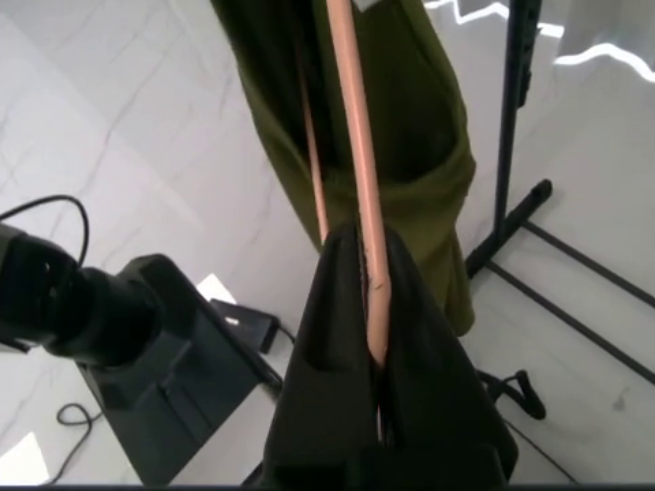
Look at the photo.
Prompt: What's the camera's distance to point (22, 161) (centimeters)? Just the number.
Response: 179

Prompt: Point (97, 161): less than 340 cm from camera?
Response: Yes.

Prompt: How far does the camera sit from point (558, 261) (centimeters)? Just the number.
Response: 106

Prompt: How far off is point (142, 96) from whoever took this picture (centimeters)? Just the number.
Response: 174

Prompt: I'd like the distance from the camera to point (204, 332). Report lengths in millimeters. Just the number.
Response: 433

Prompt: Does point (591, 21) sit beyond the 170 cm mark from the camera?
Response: No.

